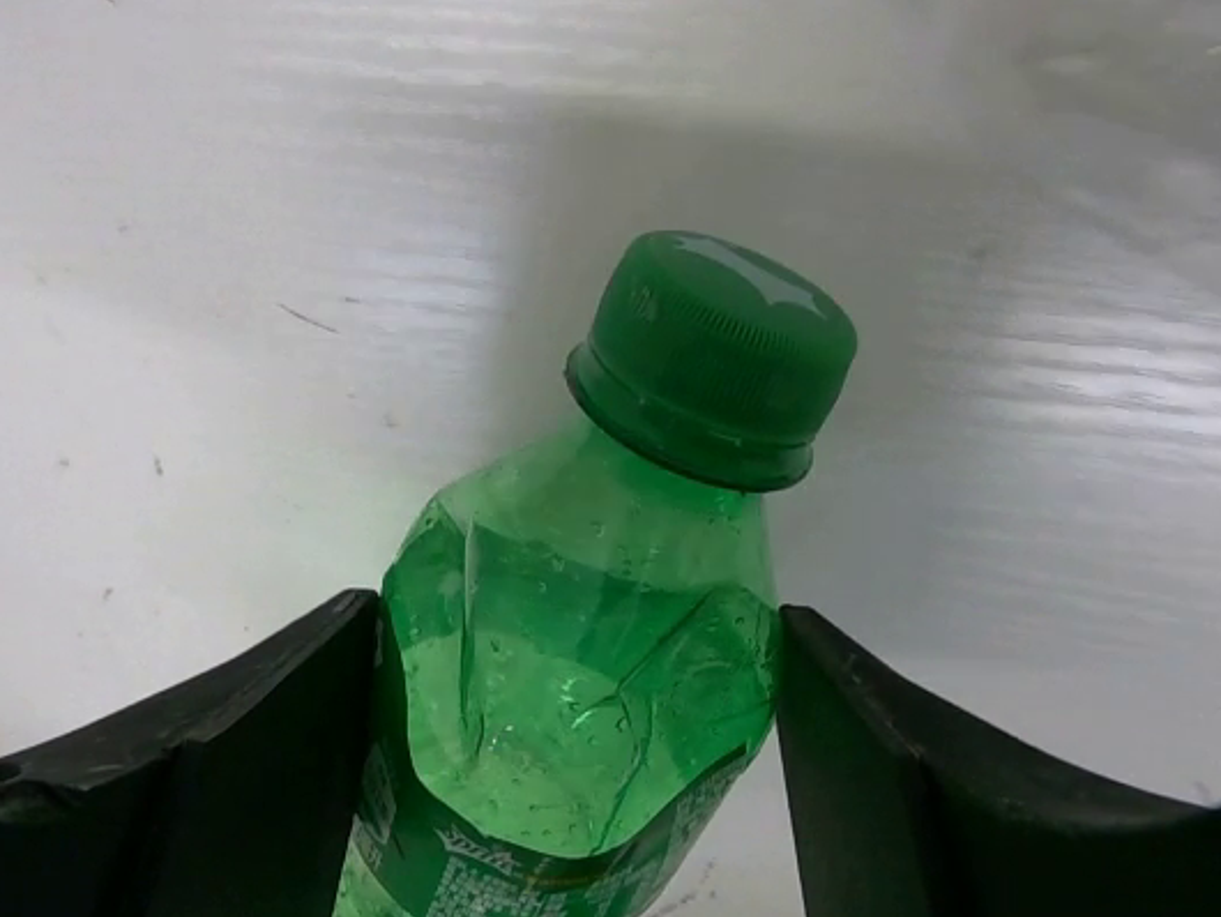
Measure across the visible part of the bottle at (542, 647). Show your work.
Physical span ~ 5.6 cm
Endpoints: (382, 611), (771, 700)
Span in the image = sqrt((771 - 382)**2 + (700 - 611)**2) = 399 px
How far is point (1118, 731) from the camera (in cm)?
20.0
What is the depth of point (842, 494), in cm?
17.3
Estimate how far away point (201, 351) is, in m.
0.174
